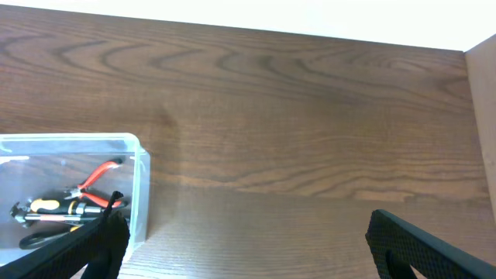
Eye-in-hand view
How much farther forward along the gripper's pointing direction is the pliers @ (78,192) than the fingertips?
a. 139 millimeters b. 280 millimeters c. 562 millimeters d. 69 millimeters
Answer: b
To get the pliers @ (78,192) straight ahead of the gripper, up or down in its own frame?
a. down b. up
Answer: a
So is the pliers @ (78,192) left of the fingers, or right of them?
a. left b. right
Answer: a
